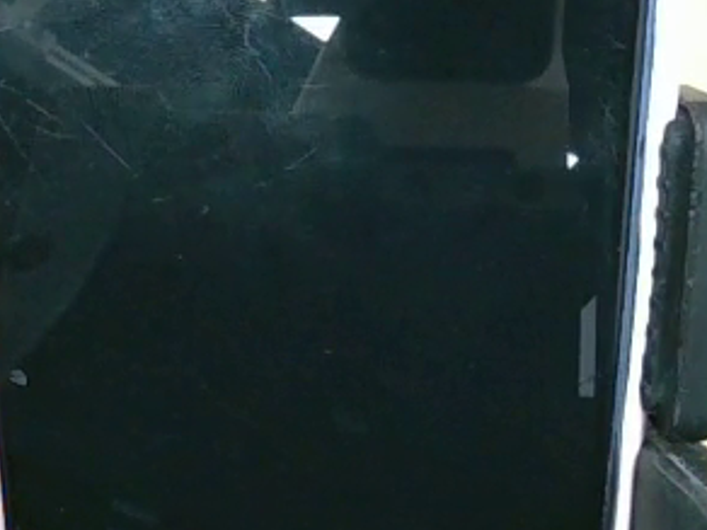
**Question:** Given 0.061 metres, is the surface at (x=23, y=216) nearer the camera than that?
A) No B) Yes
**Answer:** A

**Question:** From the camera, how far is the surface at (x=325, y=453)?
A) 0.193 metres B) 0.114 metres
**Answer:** B

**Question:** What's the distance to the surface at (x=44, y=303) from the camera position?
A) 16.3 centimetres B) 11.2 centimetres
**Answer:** B

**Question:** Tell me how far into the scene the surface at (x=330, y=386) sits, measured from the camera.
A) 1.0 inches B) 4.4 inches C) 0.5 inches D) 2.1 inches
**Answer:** B

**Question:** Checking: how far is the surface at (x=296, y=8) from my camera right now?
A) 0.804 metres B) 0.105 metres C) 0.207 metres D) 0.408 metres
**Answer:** B

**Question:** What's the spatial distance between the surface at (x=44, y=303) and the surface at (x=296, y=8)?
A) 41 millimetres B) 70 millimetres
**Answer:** A

